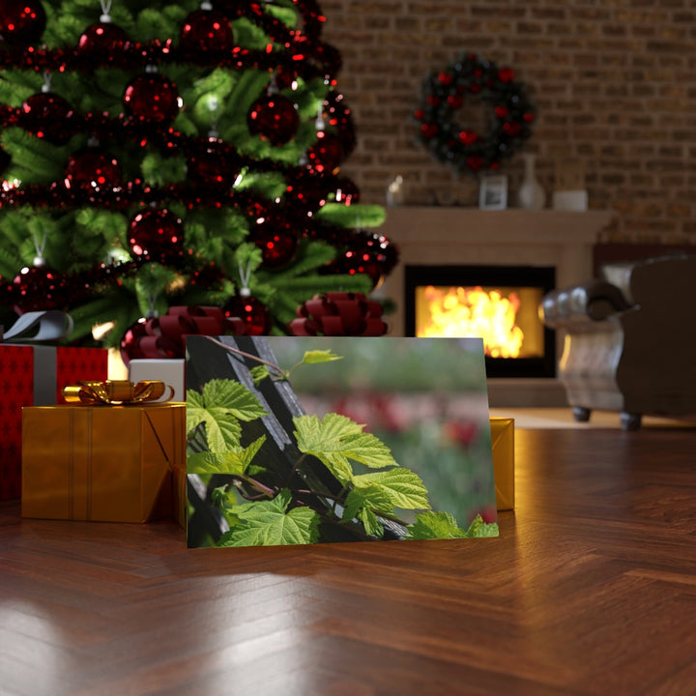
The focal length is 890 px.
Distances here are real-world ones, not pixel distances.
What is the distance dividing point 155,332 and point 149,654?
5.10 feet

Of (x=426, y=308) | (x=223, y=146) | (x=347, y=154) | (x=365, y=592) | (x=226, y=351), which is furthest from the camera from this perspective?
(x=426, y=308)

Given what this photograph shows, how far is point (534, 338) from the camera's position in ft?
19.6

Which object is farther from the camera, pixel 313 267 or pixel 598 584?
pixel 313 267

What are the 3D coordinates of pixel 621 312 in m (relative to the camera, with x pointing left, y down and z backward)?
(-1.21, -0.16, -3.97)

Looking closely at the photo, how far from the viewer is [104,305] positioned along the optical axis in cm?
255

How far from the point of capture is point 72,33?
255 centimetres

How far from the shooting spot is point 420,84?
6.16 meters

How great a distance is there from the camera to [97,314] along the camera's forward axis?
8.29 feet

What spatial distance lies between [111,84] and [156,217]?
472 millimetres

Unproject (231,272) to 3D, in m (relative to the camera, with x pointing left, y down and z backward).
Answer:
(0.35, -0.23, -2.65)

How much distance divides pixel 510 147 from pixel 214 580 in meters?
5.44

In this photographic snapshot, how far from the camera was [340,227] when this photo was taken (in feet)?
9.37

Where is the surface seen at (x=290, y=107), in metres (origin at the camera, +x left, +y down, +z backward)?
(0.17, -0.71, -2.65)

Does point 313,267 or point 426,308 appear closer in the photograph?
point 313,267

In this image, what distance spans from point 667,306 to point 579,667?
346 cm

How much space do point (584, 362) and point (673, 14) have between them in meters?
3.49

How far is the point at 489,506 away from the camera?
1347 mm

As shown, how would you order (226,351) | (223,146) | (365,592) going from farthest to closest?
(223,146) → (226,351) → (365,592)

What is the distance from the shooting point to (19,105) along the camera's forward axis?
8.23 ft

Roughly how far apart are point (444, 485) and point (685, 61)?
5.98 meters

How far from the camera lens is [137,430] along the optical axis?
4.87 ft
